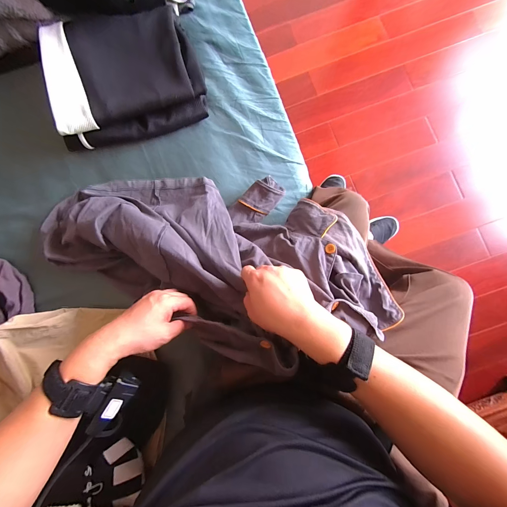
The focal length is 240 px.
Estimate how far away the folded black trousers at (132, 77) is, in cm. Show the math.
Edge pixels: (46, 91), (199, 64)
Actual size ≈ 30.0 cm
Size in the image = √((199 − 46)² + (91 − 64)²) = 155 px
Distance from the camera = focal length × actual size / size in the image = 240 × 30.0 / 155 = 46.5 cm
